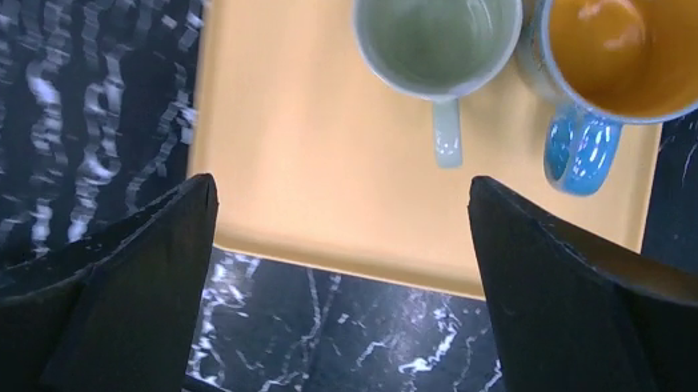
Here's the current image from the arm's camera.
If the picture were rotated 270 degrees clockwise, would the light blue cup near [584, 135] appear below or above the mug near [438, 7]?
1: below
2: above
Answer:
2
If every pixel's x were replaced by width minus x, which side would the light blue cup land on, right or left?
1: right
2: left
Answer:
2
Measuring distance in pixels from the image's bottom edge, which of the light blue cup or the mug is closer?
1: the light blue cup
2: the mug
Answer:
1
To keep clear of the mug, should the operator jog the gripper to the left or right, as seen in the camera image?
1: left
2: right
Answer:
1
